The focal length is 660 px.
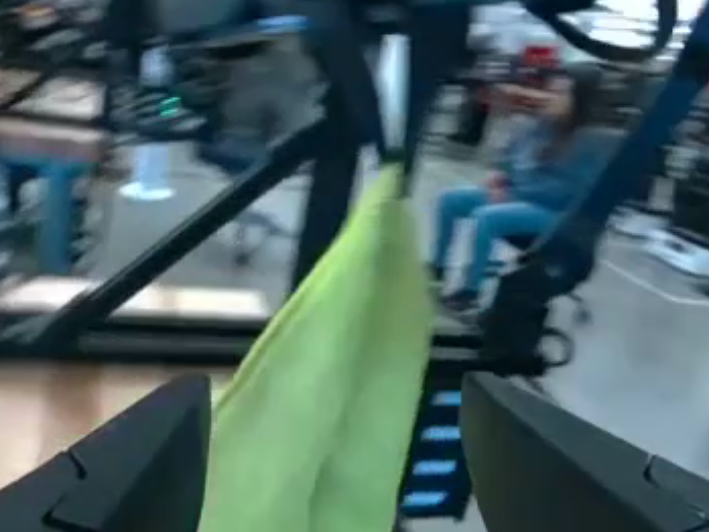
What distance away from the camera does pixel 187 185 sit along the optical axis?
4133mm

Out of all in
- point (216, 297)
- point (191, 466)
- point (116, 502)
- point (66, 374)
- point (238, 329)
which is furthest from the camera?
point (216, 297)

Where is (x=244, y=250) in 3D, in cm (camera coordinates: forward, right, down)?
(352.8, -60.0, -8.1)

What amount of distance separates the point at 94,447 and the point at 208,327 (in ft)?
1.896

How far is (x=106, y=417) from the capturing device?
1.622 feet

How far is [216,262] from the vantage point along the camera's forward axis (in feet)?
10.783

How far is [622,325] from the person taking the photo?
367.9cm

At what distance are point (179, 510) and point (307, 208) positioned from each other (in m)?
0.498

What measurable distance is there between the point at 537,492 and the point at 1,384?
0.524 meters

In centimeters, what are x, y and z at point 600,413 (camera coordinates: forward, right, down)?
(267.0, 95.5, 58.1)

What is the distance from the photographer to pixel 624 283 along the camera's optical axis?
448.5 centimetres

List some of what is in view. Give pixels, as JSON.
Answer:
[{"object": "towel", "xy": [332, 386]}]

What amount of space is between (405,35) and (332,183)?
0.796 feet

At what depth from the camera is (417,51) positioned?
1.084ft

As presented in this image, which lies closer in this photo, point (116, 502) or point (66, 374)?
point (116, 502)

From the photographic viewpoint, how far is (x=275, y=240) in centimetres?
377.3

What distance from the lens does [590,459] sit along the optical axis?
0.076 metres

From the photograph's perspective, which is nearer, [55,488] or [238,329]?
[55,488]
